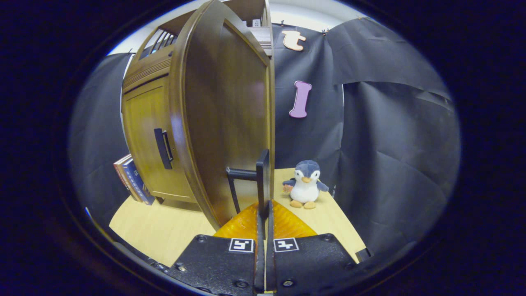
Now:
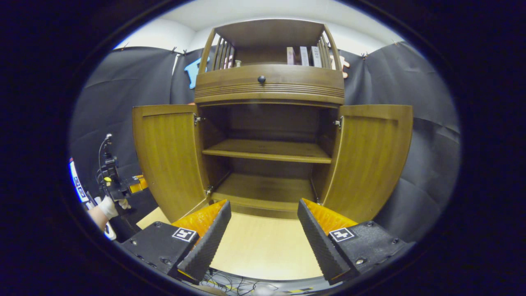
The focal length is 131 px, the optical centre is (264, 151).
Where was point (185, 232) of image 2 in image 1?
on the gripper
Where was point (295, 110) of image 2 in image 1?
hidden
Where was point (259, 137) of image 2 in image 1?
hidden
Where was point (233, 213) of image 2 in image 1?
[166, 207]
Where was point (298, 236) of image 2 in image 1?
hidden
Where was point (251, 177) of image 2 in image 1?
hidden
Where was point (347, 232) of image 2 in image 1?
on the gripper
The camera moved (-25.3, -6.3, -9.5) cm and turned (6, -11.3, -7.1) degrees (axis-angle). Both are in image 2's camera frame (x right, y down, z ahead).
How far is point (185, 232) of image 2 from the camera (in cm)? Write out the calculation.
Same point in image 1: it moves with the camera, so can't triangulate
Depth ≈ 6.3 cm
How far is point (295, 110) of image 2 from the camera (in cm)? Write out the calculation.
Same point in image 1: hidden, so can't triangulate
Depth ≈ 74.7 cm
